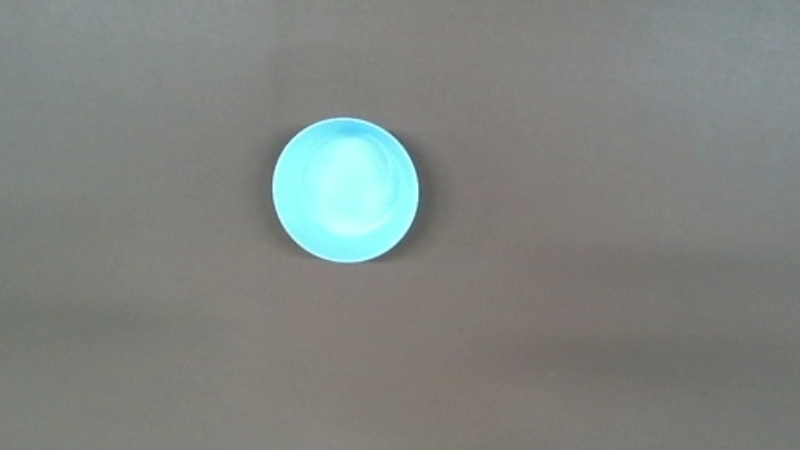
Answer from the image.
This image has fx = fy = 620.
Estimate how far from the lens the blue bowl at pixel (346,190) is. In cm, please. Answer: It's about 54.3 cm away.
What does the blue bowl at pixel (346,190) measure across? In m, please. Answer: I'd put it at 0.123 m.
